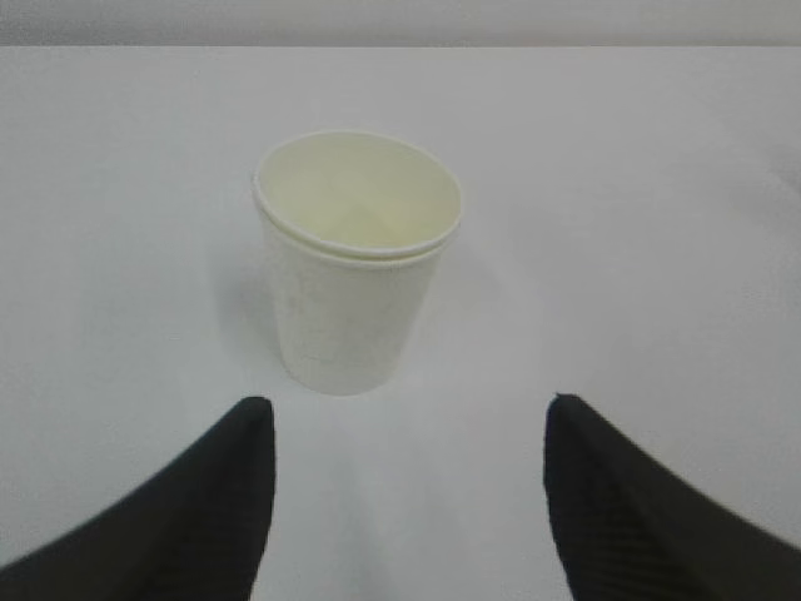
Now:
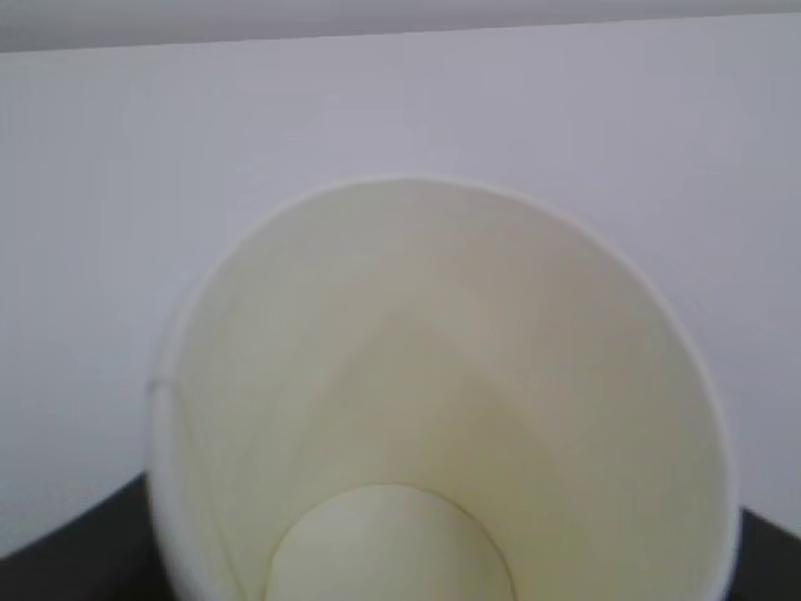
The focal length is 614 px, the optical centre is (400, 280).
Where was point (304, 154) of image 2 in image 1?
[337, 125]
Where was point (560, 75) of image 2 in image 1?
[521, 85]
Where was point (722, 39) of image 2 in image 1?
[654, 65]
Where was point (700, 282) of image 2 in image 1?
[575, 218]
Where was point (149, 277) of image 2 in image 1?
[246, 187]
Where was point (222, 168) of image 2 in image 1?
[285, 129]
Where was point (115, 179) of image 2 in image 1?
[221, 131]
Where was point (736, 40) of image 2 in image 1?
[665, 66]
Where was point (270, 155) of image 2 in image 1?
[316, 124]
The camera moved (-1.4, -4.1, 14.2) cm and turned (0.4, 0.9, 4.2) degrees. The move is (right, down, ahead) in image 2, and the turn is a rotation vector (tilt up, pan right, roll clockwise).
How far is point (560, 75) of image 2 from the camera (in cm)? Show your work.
Match in image 1: (521, 85)
Lens distortion: small
Without the rotation = (521, 85) rotated by (-0.4, -0.9, -4.2) degrees = (496, 82)
Parallax in x = 496 - 560 = -64 px
Pixels from centre = 496 - 400 = 96 px
Depth = (focal length · move right - pixels from centre · move ahead) / parallax = (614 · (-1.4) - 96 · 14.2) / (-64) = (-859.6 - 1363.2) / (-64) = -2222.8 / (-64) = 34.7 cm
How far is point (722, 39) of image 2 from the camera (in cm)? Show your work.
Match in image 1: (654, 65)
Lens distortion: small
Without the rotation = (654, 65) rotated by (-0.4, -0.9, -4.2) degrees = (626, 54)
Parallax in x = 626 - 722 = -96 px
Pixels from centre = 626 - 400 = 226 px
Depth = (focal length · move right - pixels from centre · move ahead) / parallax = (614 · (-1.4) - 226 · 14.2) / (-96) = (-859.6 - 3209.2) / (-96) = -4068.8 / (-96) = 42.4 cm
